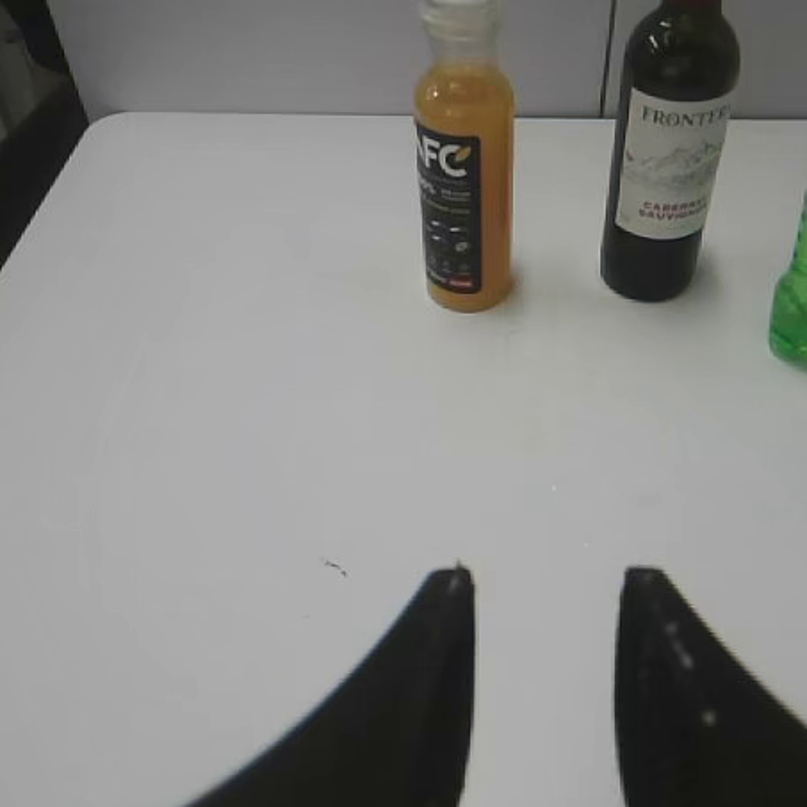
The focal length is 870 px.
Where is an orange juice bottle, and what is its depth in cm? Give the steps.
Location: (465, 105)
Edges: (417, 155), (512, 155)
Size in pixels = 512 - 417 = 95 px
Real size ≈ 5.1 cm
Distance = focal length * real size / size in pixels = 870 * 5.1 / 95 = 46.7 cm
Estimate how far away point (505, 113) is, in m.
0.457
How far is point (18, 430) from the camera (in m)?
0.448
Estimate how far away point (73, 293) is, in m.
0.522
